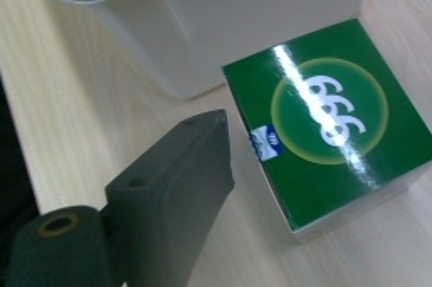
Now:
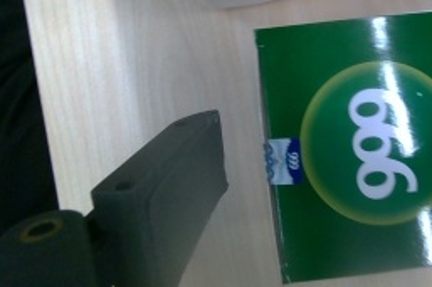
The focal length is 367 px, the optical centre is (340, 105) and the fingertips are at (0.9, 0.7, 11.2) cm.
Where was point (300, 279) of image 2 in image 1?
[304, 222]
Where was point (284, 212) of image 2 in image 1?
[276, 179]
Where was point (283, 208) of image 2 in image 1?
[274, 177]
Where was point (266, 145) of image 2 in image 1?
[250, 136]
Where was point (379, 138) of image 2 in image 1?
[327, 105]
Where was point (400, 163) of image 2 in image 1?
[348, 116]
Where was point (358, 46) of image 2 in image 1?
[294, 55]
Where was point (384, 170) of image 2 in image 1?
[338, 124]
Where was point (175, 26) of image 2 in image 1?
[154, 123]
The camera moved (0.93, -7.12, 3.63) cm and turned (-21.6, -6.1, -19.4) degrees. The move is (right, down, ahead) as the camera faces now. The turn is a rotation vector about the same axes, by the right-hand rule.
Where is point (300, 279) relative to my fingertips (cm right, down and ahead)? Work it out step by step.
Same point in image 1: (304, 222)
Lens distortion: small
With the camera's turn undone = (304, 222) rotated by (21.6, 6.1, 19.4) degrees = (331, 71)
Shift in y = 71 − 279 = -208 px
Pixels from centre = 71 − 105 = -34 px
Depth = (focal length × move down − pixels from centre × move ahead) / shift = (367 × (-7.12) − (-34) × 3.63) / (-208) = (-2613.04 − (-123.42)) / (-208) = -2489.62 / (-208) = 12.0 cm
Right of the camera = (x − centre x) × depth / focal length = (300 − 340) × 12.0 / 367 = -1.3 cm
Down from the camera = (y − centre y) × depth / focal length = (279 − 105) × 12.0 / 367 = 5.7 cm
From the fingertips = (right, down, depth) − fingertips = (-1.3, 5.7, 12.0) − (0.9, 0.7, 11.2) = (-2.2, 5.0, 0.8) cm
Would the fingertips close on that exact spot? no
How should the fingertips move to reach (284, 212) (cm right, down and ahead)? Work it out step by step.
Same point in image 1: (276, 179)
Lens distortion: small
With the camera's turn undone = (276, 179) rotated by (21.6, 6.1, 19.4) degrees = (318, 23)
Shift in y = 23 − 212 = -189 px
Pixels from centre = 23 − 105 = -82 px
Depth = (focal length × move down − pixels from centre × move ahead) / shift = (367 × (-7.12) − (-82) × 3.63) / (-189) = (-2613.04 − (-297.66)) / (-189) = -2315.38 / (-189) = 12.3 cm
Right of the camera = (x − centre x) × depth / focal length = (284 − 340) × 12.3 / 367 = -1.9 cm
Down from the camera = (y − centre y) × depth / focal length = (212 − 105) × 12.3 / 367 = 3.6 cm
From the fingertips = (right, down, depth) − fingertips = (-1.9, 3.6, 12.3) − (0.9, 0.7, 11.2) = (-2.8, 2.9, 1.1) cm
Would the fingertips close on that exact spot? no
